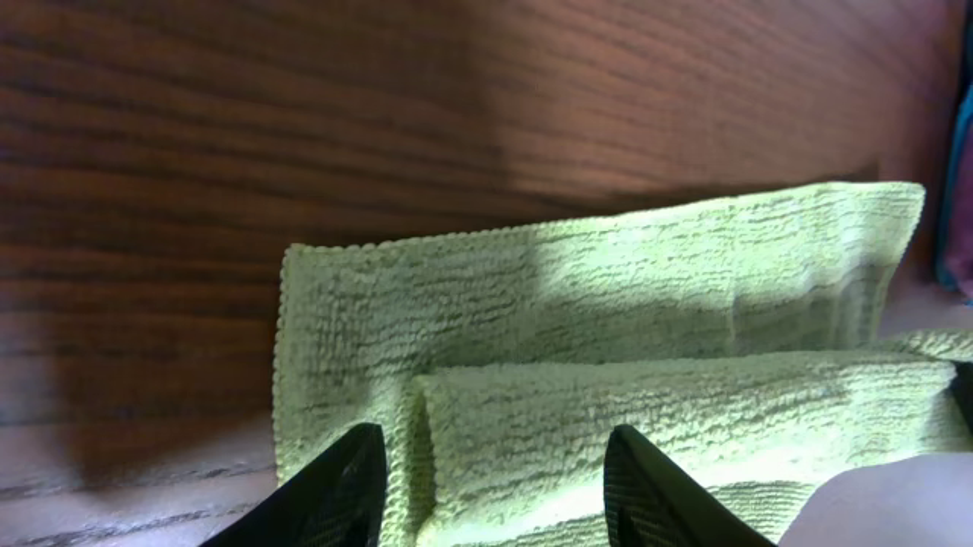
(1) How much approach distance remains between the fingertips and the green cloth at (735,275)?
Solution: 0.090 metres.
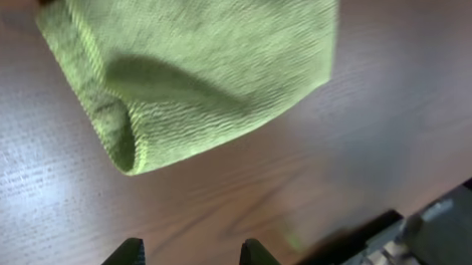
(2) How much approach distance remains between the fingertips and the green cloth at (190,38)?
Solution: 0.088 metres.
